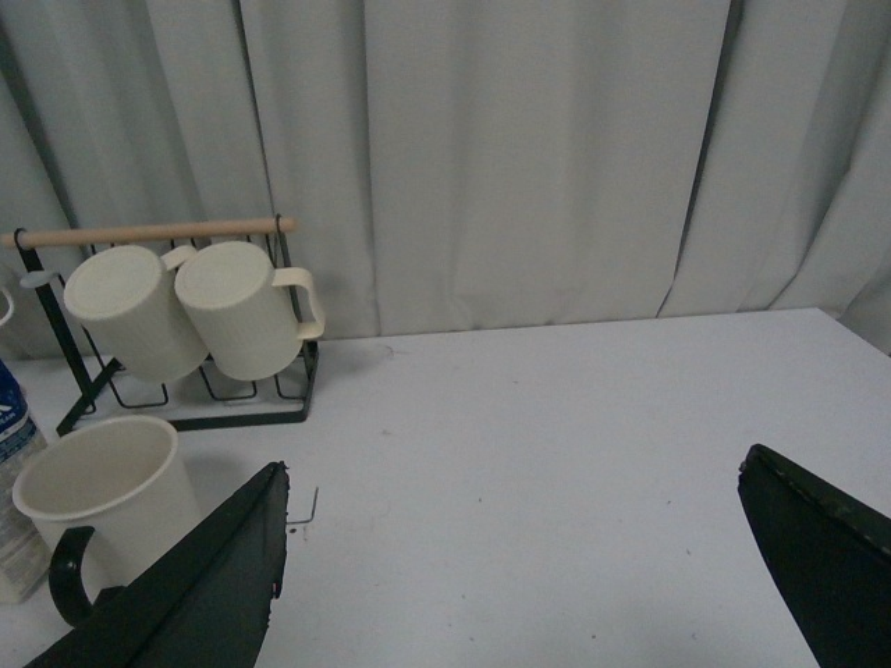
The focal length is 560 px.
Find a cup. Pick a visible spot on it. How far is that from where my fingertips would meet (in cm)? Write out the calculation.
Where the fingertips would meet: pixel (489, 465), depth ~ 10.0 cm
Cup: pixel (233, 295), depth ~ 42.3 cm
Forward = object depth - fingertip depth = 42.3 - 10.0 = 32.3 cm
Right of the fingertips ~ -17.1 cm
Down from the fingertips ~ -5.7 cm
Straight-line distance = sqrt(forward**2 + right**2 + down**2) = sqrt(32.3**2 + (-17.1)**2 + (-5.7)**2) = 37.0 cm
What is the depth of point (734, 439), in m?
0.495
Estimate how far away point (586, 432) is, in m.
0.506
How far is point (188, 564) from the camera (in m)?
0.073
